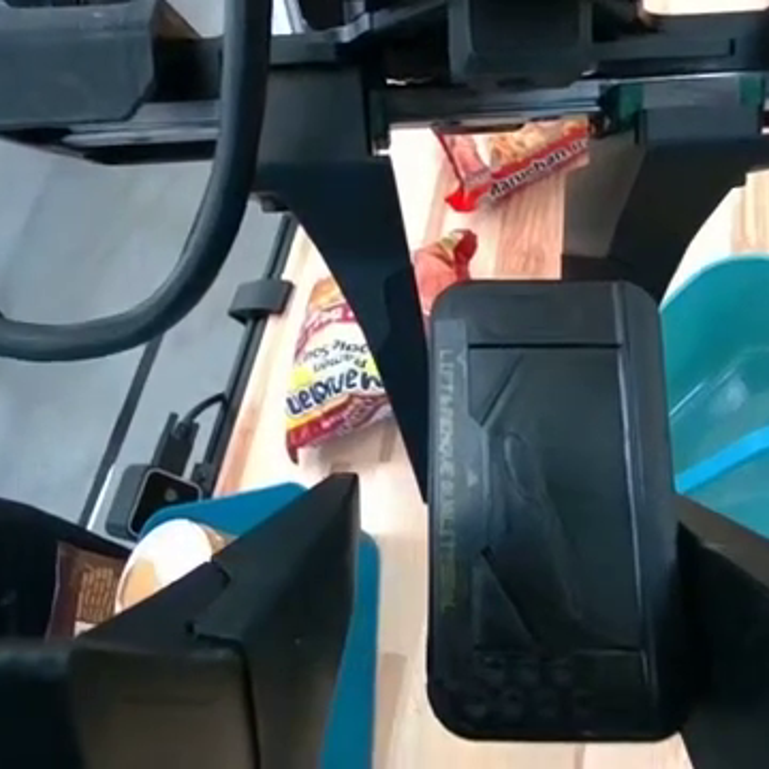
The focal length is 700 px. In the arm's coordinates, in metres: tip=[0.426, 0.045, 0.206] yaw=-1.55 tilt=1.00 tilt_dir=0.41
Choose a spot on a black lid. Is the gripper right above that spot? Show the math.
Black lid: pixel (552, 492)
Going straight down, the gripper lands at: (736, 677)
Offset right in the picture ≈ 0.017 m (measured in the arm's xy plane; from this camera angle, the point appears left of the landing spot)
Offset up in the picture ≈ -0.008 m (measured in the arm's xy plane; from this camera angle, the point appears above the landing spot)
Picture right, in the arm's axes = (cos(yaw), sin(yaw)) = (cos(-1.55), sin(-1.55)) = (0.021, -1.000)
Picture up, in the arm's axes = (-sin(yaw), cos(yaw)) = (1.000, 0.021)
Move = offset right × picture right + offset up × picture up = 0.017 × (0.021, -1.000) + (-0.008) × (1.000, 0.021) = (-0.008, -0.017) m
Target = tip + move = (0.426, 0.045) + (-0.008, -0.017) = (0.418, 0.028) m
Distance to move = √((-0.008)² + (-0.017)²) = 0.019 m
Lined up (within 0.02 m)? 0.019 < 0.02, so yes
